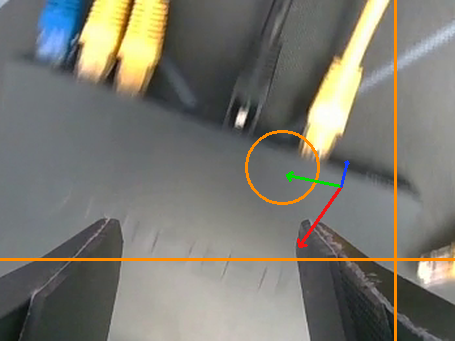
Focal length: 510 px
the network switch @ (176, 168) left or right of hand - left
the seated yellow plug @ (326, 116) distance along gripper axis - 2 in
